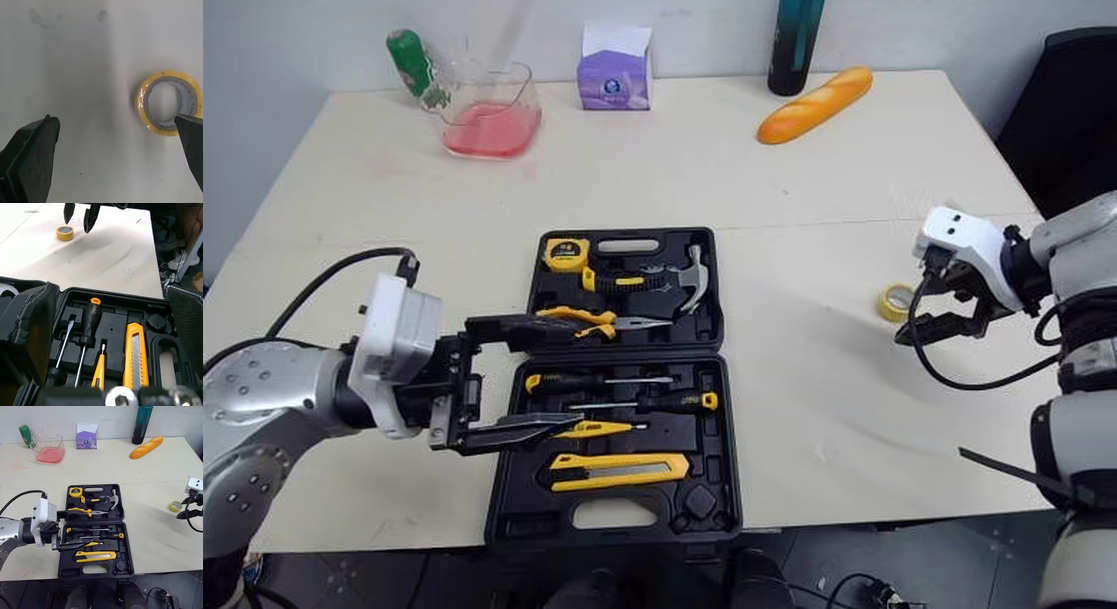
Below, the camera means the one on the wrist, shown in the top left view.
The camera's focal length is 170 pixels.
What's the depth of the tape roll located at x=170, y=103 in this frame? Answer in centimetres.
It's 12.6 cm away.
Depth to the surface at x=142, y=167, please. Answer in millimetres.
126 mm.
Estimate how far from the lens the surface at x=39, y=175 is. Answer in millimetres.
That's 68 mm.
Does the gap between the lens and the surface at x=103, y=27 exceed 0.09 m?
yep
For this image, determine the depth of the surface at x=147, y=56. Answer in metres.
Its depth is about 0.124 m.
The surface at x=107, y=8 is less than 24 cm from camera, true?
yep
